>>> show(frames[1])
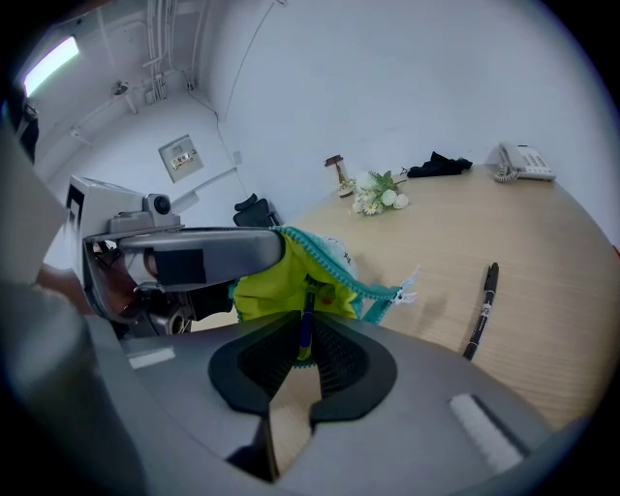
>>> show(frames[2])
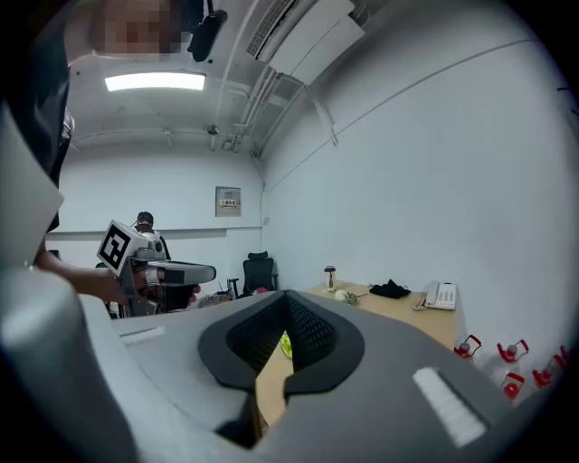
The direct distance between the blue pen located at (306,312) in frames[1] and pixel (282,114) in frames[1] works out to 1.35 m.
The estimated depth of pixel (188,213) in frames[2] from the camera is 2.09 m.
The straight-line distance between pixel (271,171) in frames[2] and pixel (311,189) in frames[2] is 1.32 m.
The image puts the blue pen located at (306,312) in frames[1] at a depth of 0.11 m.
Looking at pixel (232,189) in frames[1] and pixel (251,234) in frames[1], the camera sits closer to pixel (251,234) in frames[1].
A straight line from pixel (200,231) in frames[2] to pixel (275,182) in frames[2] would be 1.64 m long.
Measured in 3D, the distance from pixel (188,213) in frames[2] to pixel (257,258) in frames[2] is 1.49 m.
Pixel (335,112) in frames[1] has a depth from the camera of 0.66 m.
